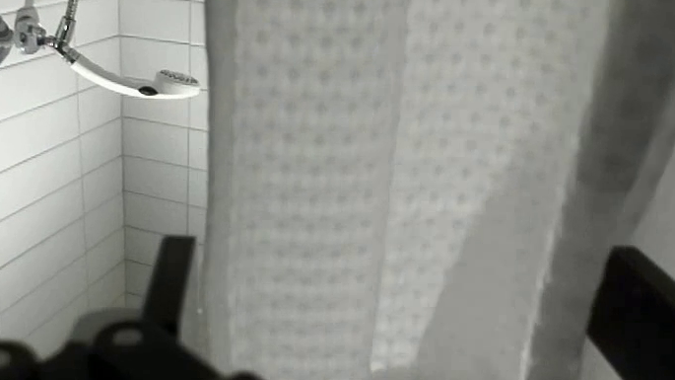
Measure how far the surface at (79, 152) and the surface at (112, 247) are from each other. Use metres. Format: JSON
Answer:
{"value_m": 0.24}
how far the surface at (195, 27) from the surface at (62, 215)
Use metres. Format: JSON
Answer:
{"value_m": 0.39}
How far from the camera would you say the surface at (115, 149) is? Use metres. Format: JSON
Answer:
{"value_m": 1.30}
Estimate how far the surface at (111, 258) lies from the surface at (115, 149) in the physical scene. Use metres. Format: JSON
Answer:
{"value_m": 0.22}
